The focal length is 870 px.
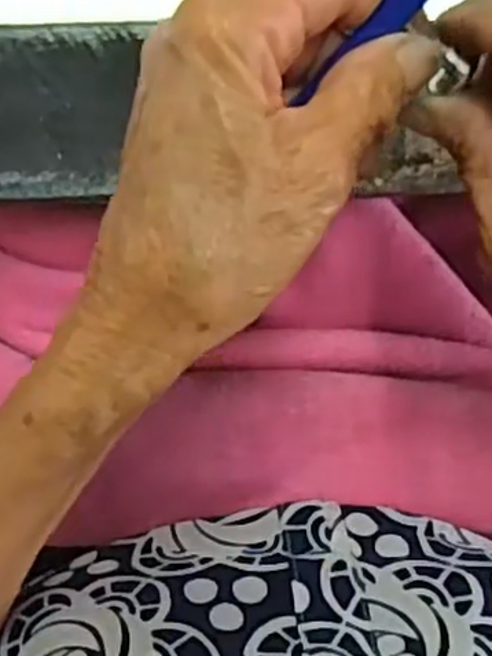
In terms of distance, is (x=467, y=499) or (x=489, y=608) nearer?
(x=489, y=608)

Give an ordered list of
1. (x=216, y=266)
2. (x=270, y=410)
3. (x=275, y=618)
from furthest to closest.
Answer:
(x=270, y=410) > (x=275, y=618) > (x=216, y=266)

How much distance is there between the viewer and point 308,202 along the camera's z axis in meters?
0.20

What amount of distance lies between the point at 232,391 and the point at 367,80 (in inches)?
5.72

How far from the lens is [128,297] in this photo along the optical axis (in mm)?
195

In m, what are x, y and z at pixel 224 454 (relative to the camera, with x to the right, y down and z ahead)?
(-0.008, 0.047, 0.325)

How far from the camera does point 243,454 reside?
0.33m

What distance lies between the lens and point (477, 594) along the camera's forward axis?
27.8 cm

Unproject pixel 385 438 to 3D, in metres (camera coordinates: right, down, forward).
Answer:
(0.052, 0.041, 0.327)

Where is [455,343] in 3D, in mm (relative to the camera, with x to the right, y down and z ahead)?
(83, 6, 353)

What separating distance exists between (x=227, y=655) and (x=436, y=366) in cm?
14.8

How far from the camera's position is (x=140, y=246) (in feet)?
0.63

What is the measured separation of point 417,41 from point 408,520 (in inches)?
6.69

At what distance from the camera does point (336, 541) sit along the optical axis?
0.30 metres

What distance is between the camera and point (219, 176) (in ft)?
0.63

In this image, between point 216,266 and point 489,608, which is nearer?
point 216,266

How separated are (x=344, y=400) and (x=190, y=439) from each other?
60mm

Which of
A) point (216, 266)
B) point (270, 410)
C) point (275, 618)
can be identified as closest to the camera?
point (216, 266)

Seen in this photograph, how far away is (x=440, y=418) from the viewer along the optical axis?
33.1 centimetres

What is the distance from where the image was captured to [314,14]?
20.5cm

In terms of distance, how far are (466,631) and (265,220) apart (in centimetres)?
14.8

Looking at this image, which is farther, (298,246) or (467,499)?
(467,499)

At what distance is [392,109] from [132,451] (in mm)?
162
